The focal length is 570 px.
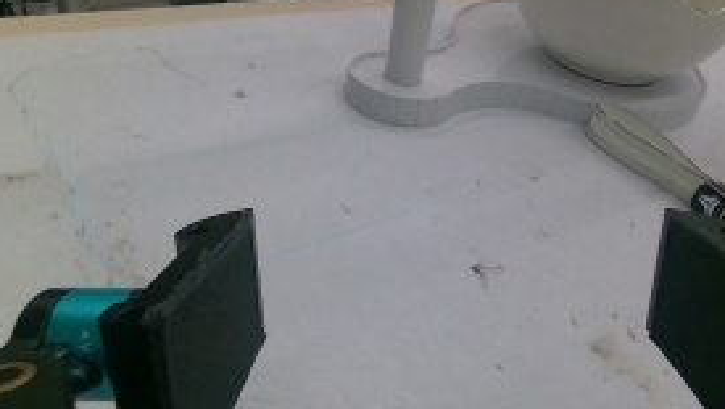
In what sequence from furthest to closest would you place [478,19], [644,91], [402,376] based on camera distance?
[478,19] > [644,91] > [402,376]

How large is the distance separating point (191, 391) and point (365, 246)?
0.141m

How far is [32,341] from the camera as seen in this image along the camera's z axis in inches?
3.05

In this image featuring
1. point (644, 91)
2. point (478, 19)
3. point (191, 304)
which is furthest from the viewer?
point (478, 19)

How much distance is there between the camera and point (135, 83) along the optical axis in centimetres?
29.3

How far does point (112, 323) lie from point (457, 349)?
0.428ft

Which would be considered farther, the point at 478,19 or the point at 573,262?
the point at 478,19

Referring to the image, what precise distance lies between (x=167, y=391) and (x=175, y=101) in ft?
0.765

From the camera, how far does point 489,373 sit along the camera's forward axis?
175 millimetres

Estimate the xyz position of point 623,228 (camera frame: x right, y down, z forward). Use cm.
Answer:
(11.6, 1.0, 24.6)

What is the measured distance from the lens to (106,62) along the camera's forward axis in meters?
0.307

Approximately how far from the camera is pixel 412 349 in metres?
0.180

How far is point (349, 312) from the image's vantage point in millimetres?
190

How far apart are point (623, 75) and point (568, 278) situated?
6.43 inches

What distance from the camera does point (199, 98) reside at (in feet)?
0.947

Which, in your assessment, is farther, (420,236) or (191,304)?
(420,236)

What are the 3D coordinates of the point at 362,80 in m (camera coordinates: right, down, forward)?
(0.001, -0.062, 0.295)

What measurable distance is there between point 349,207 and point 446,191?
4.6cm

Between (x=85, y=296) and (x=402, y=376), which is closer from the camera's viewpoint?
(x=85, y=296)

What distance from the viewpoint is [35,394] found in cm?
6.2

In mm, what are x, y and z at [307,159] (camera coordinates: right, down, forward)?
(-24, -20, 259)

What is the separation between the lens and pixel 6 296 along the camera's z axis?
7.08 inches

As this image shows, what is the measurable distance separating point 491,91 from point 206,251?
25.7 centimetres
